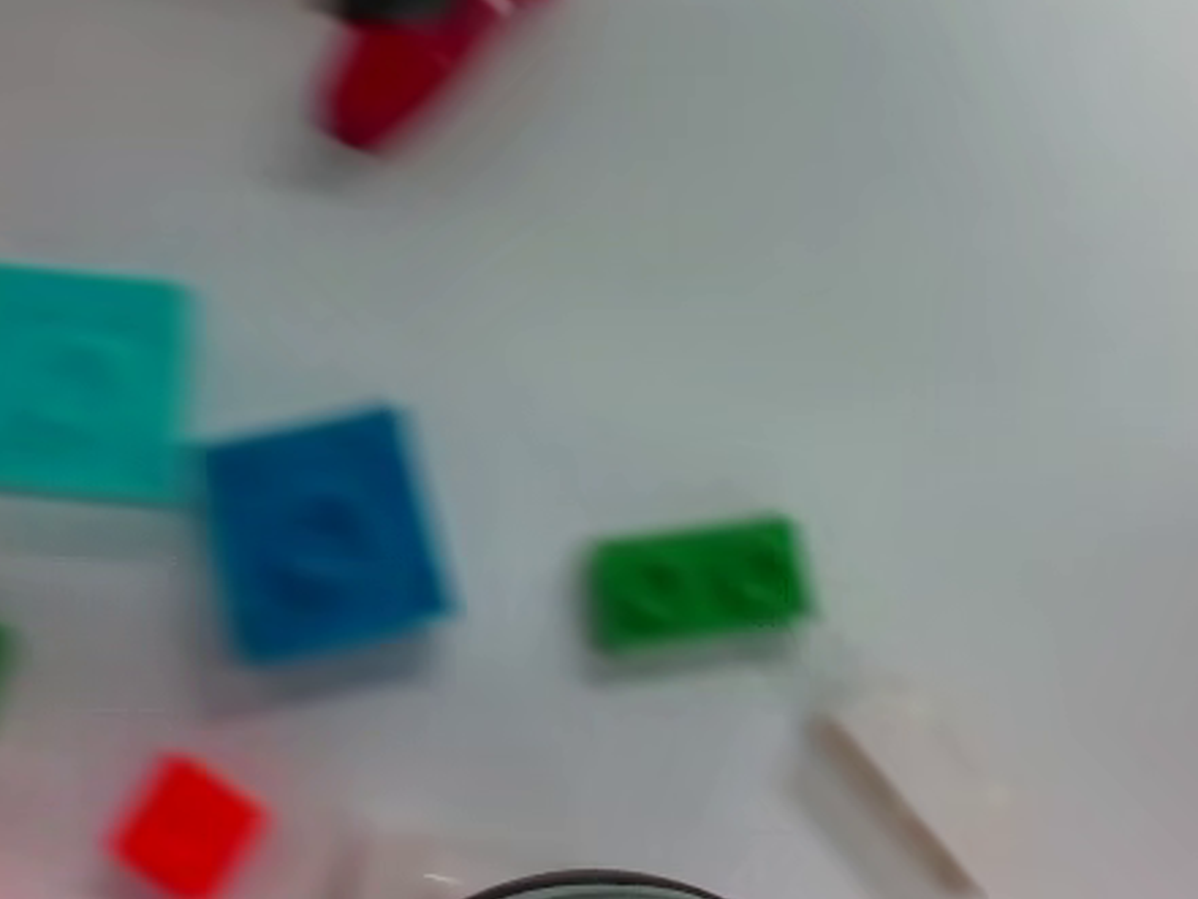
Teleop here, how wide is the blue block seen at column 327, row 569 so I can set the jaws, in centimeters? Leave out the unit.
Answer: 3
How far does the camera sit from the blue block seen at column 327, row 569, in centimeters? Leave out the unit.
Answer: 23
